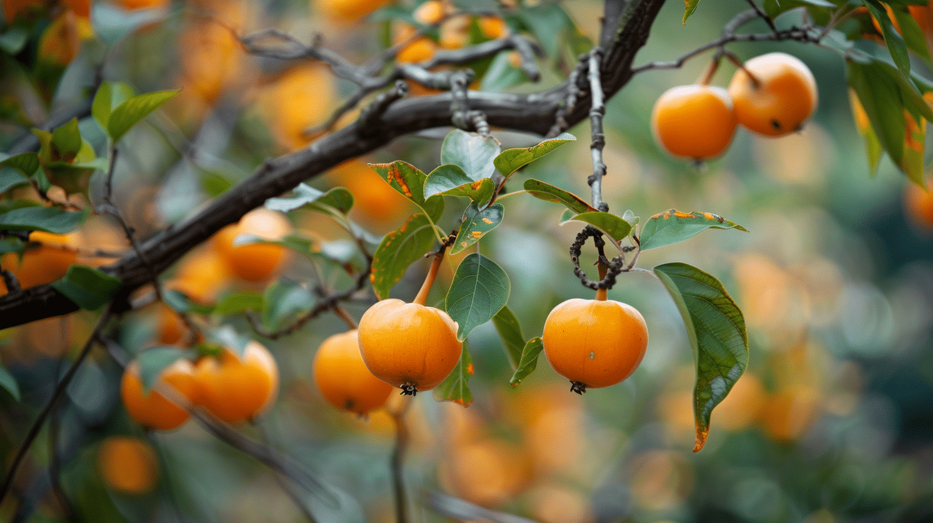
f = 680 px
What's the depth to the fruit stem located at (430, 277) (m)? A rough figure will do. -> 0.39
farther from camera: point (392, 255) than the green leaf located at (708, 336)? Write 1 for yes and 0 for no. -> 1
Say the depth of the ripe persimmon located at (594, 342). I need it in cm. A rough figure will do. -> 34
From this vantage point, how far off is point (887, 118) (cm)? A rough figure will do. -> 50
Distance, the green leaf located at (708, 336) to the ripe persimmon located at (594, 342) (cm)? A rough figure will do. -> 6
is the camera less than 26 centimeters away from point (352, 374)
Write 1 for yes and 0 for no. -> 0
